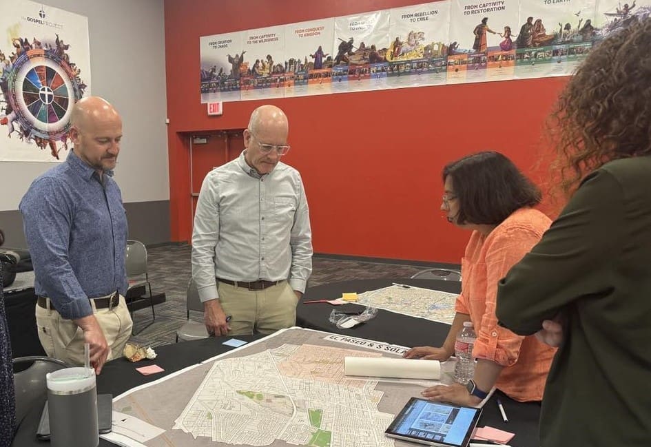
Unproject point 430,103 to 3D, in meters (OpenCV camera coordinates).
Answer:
(1.31, -1.50, 6.02)

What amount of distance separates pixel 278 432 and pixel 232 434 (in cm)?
11

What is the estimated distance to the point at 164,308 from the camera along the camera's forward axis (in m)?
4.64

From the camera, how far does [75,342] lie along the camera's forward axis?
1.89m

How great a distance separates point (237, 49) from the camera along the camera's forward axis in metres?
7.29

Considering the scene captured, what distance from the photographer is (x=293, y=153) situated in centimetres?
700

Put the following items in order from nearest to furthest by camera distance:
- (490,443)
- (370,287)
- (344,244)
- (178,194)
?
1. (490,443)
2. (370,287)
3. (344,244)
4. (178,194)

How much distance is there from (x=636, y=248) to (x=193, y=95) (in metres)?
7.77

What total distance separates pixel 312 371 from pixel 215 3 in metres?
7.19

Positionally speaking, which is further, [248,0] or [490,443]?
[248,0]

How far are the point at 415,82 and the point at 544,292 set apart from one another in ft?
18.7

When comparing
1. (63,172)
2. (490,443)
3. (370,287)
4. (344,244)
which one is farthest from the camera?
(344,244)

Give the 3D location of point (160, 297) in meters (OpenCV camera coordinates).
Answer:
(-1.53, 0.69, 4.47)

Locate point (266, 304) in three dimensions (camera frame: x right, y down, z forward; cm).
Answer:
(-28, 38, 224)

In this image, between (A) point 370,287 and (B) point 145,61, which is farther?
(B) point 145,61

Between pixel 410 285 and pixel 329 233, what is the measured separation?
4.08 m

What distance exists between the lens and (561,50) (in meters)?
5.31

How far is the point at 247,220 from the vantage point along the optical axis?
2.25 meters

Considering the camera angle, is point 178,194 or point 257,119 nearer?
point 257,119

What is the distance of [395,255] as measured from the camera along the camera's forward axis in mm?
6395

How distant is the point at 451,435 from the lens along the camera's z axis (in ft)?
3.61

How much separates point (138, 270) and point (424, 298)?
2435mm

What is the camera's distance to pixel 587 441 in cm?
76
